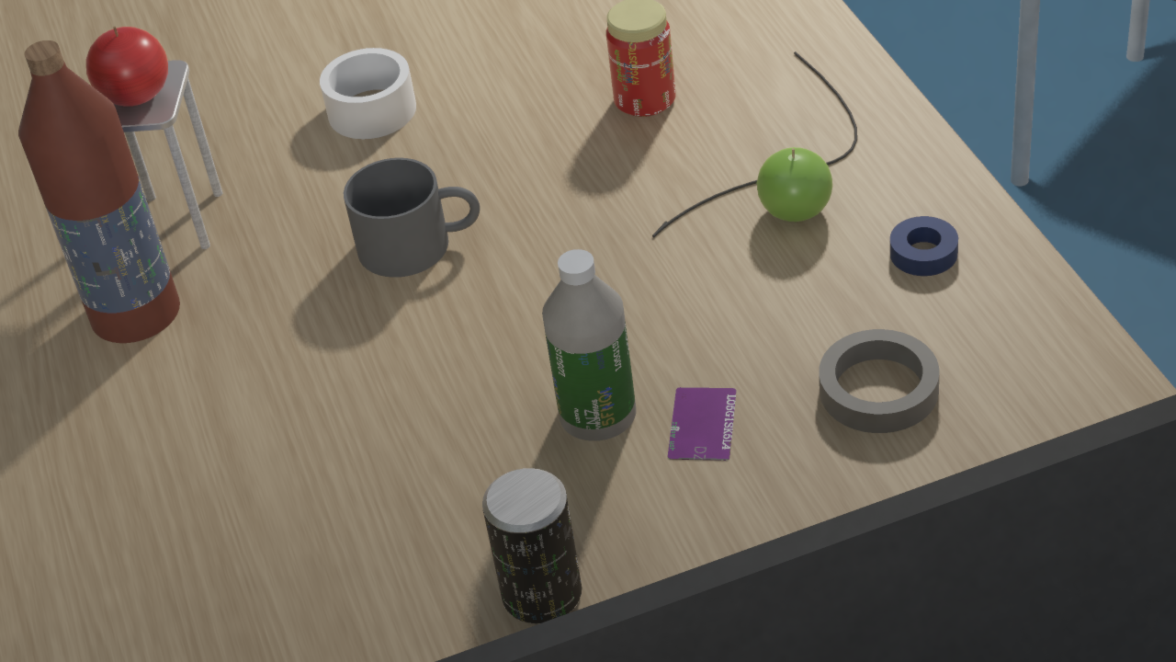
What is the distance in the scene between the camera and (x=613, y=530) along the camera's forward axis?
1673 mm

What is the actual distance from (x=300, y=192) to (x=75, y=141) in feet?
1.104

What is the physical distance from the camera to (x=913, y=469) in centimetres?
168.8

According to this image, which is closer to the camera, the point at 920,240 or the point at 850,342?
the point at 850,342

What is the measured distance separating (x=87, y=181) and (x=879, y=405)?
724 millimetres

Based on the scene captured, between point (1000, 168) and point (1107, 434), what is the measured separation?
6.285 ft

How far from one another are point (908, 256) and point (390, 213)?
51.5 cm

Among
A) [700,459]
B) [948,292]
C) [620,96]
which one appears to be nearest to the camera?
[700,459]

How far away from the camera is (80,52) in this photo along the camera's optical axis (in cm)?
226.6

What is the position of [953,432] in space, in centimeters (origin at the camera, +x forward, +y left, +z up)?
(171.3, -31.4, -8.7)

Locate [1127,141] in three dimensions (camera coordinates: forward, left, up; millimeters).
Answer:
(3202, -867, 305)

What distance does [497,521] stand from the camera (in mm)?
1534

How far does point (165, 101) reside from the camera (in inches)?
74.87

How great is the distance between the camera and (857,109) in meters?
2.045

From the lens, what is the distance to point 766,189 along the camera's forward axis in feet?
6.228

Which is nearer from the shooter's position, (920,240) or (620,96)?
(920,240)

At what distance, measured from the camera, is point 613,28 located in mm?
2007
